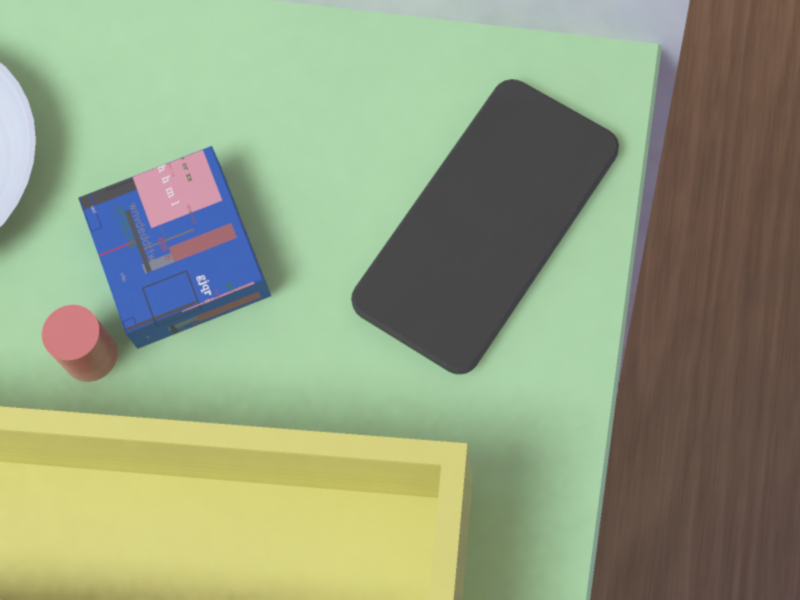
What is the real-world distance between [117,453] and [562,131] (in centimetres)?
27.9

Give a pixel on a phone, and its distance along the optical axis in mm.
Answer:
(485, 226), 836 mm

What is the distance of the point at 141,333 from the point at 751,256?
2.804ft

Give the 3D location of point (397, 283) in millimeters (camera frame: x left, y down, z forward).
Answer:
(1, -8, 830)

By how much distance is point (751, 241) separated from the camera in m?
1.544

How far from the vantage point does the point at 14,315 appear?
0.848 m

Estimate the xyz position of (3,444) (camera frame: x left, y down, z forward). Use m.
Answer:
(0.188, 0.068, 0.781)

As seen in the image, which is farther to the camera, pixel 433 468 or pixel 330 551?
pixel 330 551

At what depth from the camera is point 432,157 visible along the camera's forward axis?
2.820 ft

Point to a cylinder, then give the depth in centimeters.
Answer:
[79,343], 80.0 centimeters

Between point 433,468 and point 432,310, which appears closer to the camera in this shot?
point 433,468

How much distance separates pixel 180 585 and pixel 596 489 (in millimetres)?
206

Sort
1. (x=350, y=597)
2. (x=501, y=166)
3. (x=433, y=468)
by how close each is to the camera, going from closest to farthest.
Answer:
(x=433, y=468)
(x=350, y=597)
(x=501, y=166)

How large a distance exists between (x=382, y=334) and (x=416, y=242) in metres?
0.050

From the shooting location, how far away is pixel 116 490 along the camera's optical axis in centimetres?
81.1

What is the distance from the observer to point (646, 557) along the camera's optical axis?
4.778ft

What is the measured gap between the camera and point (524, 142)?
33.45 inches

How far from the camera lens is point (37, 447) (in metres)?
0.779

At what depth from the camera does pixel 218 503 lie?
2.642ft
